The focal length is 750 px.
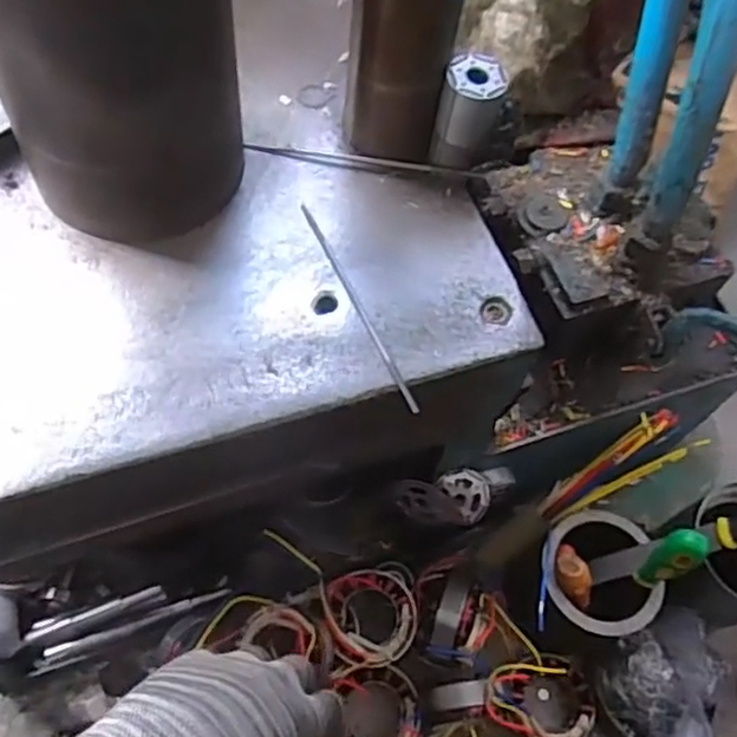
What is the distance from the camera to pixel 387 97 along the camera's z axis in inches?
18.44

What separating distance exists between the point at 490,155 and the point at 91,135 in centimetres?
24.2

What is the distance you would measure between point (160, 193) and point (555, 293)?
30.5 cm

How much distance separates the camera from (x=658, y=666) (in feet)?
2.351

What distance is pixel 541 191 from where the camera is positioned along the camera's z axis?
2.040 feet

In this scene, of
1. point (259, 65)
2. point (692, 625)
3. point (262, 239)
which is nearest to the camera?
point (262, 239)

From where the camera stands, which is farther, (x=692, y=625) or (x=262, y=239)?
(x=692, y=625)

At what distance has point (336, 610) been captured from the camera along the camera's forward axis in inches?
28.04

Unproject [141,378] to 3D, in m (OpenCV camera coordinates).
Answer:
(-0.127, 0.006, 0.416)

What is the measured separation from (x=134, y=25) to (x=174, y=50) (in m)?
0.031

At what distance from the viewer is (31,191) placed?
0.469 m

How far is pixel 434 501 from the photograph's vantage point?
0.613 meters

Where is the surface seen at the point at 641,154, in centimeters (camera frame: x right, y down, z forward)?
(20.2, -15.8, 55.1)

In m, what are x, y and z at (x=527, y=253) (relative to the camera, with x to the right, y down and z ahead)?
(0.126, -0.092, 0.594)

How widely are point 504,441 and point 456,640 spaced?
197mm

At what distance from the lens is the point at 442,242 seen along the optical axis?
47.6cm

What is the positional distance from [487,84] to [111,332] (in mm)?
266

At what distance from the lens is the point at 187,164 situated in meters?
0.435

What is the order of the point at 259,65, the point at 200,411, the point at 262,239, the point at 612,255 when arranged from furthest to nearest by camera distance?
the point at 612,255 → the point at 259,65 → the point at 262,239 → the point at 200,411

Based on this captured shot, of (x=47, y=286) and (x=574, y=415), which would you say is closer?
(x=47, y=286)

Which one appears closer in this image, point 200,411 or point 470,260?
point 200,411

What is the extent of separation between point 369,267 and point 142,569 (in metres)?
0.440

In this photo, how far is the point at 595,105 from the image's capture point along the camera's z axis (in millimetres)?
685
